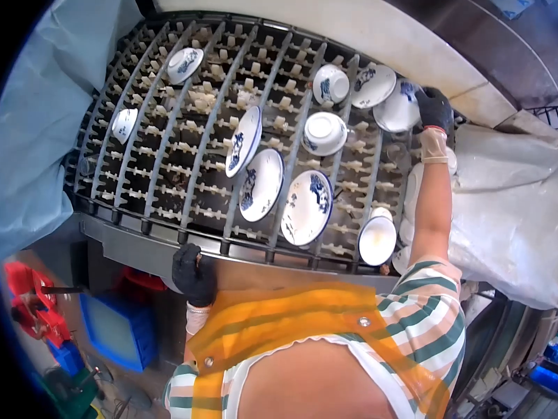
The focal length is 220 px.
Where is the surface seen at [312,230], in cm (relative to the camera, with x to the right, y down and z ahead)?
(6.3, 4.0, 40.8)

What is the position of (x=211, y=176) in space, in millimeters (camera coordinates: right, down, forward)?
(-288, -137, 873)

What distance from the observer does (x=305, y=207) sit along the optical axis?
447 millimetres

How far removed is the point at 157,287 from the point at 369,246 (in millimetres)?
1148

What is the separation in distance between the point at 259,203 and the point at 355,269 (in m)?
0.272

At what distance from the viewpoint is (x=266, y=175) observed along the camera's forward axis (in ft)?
1.426

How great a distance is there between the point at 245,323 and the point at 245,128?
1.270ft

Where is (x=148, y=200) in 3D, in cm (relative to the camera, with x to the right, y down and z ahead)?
(-30.3, -2.0, 43.0)

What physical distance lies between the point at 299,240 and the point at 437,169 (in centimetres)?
31.0

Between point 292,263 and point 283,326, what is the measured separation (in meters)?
0.281

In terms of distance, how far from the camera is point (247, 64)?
18.94 inches

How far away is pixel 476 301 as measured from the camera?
1295mm

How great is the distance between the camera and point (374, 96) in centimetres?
44.8

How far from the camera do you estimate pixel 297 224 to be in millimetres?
451

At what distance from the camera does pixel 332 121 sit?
0.441m

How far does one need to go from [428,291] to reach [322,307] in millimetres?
137

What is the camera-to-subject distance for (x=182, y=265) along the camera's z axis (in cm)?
35.4

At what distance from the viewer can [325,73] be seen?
0.430m
